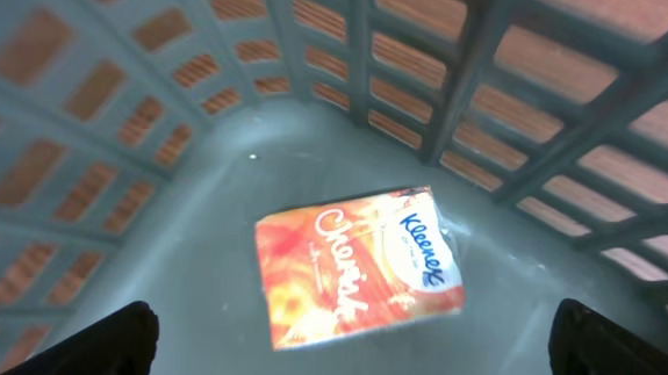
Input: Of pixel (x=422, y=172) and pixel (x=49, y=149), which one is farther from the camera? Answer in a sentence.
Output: Pixel (x=422, y=172) is more distant.
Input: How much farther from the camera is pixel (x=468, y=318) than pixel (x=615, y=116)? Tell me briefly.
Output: 3.1 inches more distance.
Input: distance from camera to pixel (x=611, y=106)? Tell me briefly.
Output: Estimated at 3.3 inches.
